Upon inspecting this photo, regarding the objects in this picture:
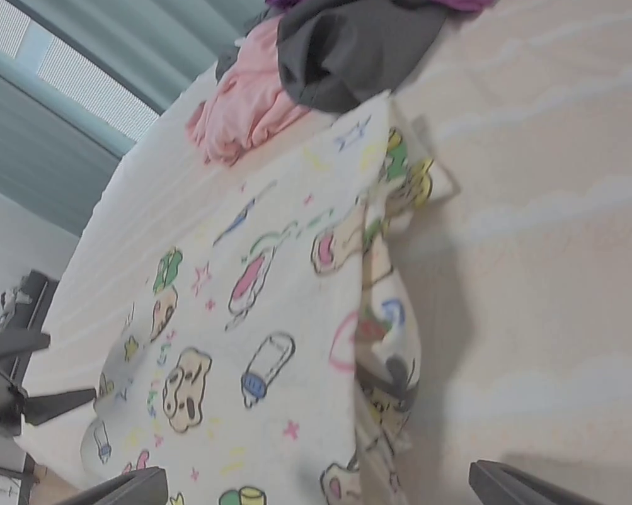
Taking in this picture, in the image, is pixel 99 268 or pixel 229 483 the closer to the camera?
pixel 229 483

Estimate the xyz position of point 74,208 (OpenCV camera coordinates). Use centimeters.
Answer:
(-192.0, -41.6, 226.5)

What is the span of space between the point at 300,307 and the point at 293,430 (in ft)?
0.165

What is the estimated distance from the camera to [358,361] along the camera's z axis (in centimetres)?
10.7

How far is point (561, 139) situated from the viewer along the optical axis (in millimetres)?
144

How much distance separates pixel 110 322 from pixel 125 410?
273 millimetres

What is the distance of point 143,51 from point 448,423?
1967mm

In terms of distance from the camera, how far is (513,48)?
20.4 cm

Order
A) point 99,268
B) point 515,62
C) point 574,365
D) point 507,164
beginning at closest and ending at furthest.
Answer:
1. point 574,365
2. point 507,164
3. point 515,62
4. point 99,268

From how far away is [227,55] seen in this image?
46.3 cm

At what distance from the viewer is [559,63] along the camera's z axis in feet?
0.555

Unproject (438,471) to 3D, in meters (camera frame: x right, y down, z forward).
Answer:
(0.047, 0.080, 0.100)

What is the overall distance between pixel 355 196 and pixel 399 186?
0.022 metres

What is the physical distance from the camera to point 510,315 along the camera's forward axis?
0.387 feet

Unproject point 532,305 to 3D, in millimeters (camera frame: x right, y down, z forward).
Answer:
(86, 18, 114)

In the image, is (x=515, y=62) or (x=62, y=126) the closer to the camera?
(x=515, y=62)

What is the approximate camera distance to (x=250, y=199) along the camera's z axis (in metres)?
0.228

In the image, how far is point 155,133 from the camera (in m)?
1.163

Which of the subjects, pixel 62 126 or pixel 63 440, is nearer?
pixel 63 440

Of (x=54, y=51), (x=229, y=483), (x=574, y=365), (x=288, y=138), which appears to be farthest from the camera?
(x=54, y=51)

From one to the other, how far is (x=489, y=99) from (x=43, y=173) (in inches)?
110.50

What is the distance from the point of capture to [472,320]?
0.126 m

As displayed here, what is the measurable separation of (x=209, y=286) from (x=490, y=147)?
0.188 m
